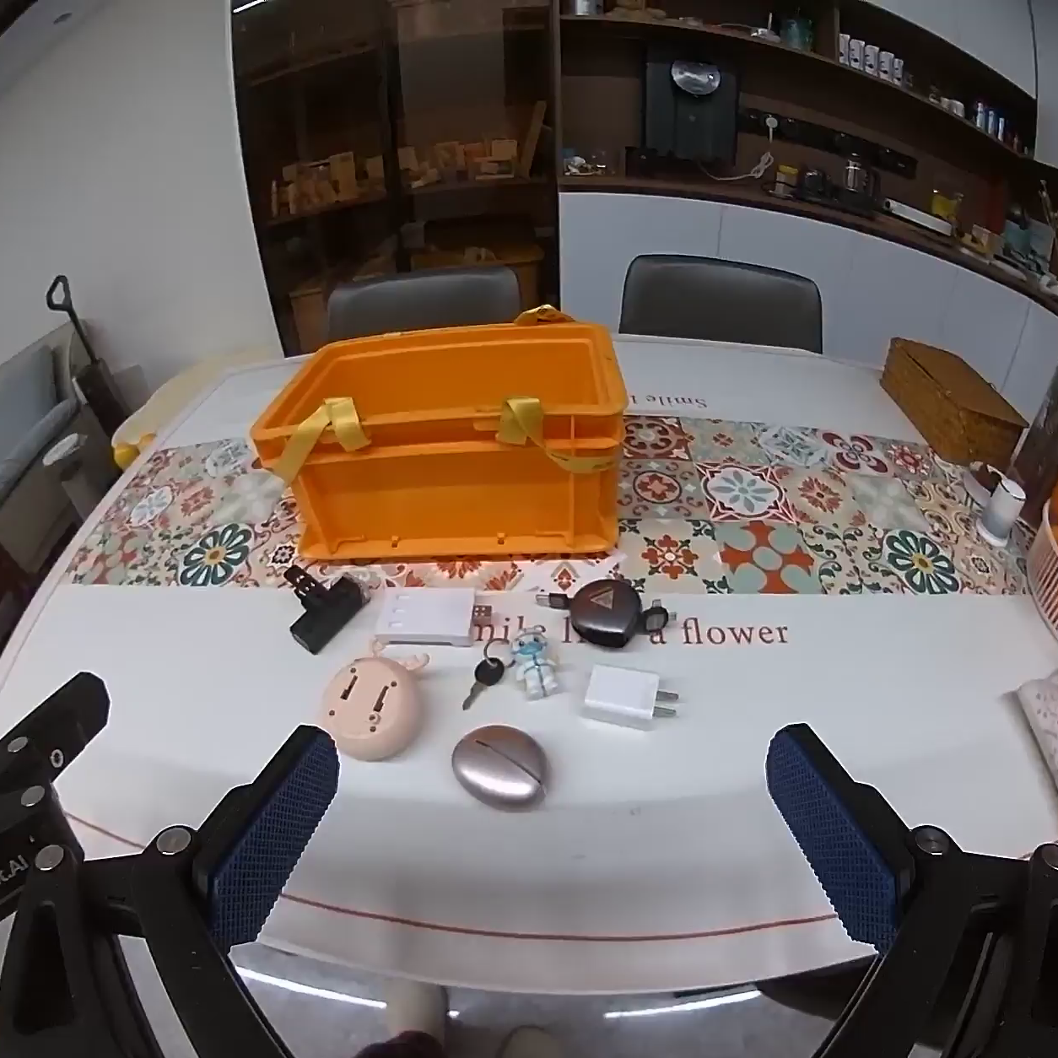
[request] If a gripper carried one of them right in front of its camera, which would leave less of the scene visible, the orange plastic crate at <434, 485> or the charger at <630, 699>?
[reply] the orange plastic crate
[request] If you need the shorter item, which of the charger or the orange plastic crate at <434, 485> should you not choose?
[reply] the orange plastic crate
